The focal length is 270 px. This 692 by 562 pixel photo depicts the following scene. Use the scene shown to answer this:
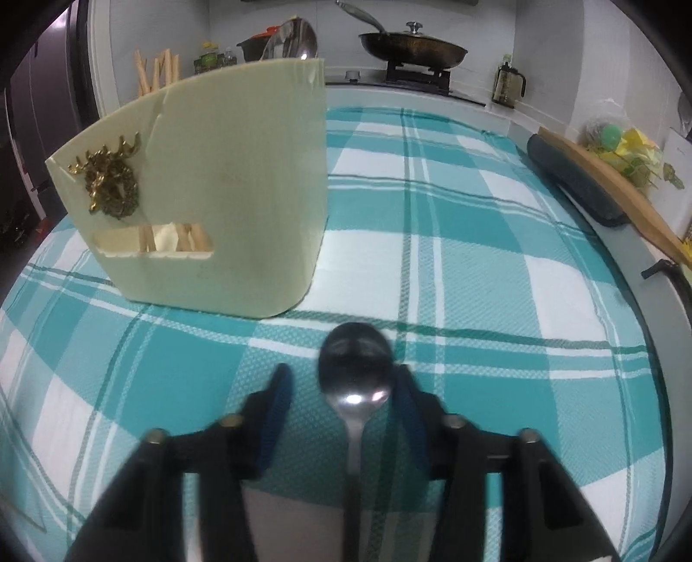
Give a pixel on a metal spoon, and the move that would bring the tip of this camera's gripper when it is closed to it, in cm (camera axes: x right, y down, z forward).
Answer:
(355, 367), offset (0.5, -0.9, -2.5)

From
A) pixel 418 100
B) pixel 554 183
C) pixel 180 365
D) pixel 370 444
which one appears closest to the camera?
pixel 370 444

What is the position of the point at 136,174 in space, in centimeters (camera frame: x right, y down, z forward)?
(-8.0, -4.9, 7.2)

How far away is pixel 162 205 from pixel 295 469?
124mm

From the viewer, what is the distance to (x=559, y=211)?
0.805 ft

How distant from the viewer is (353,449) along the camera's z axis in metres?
0.100

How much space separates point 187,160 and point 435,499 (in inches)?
6.50

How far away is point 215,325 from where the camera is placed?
5.56 inches

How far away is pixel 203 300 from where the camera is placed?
0.135m

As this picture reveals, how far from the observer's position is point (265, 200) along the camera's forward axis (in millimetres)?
95

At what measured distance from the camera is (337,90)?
1.389 feet

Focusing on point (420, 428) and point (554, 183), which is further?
point (554, 183)

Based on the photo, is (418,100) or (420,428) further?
(418,100)

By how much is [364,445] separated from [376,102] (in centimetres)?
57.4

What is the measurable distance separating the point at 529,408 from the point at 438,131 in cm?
46.4

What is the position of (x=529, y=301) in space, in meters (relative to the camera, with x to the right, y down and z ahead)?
(0.130, 0.002, 0.151)

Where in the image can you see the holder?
(216, 194)

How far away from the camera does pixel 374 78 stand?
2.090 ft

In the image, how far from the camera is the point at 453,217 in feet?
0.678
